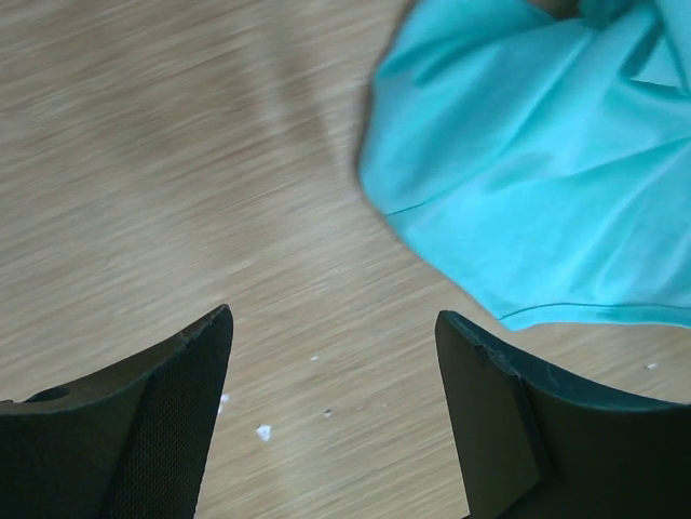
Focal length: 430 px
Prompt: what's the forward distance to the teal shirt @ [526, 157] from the fingertips along the approach axis
Round it. Tell me briefly.
Response: 9 cm or so.

Prompt: teleop check: sideways distance from claw to the teal shirt? Round it. Tell me briefly.
Response: Roughly 9 cm right.

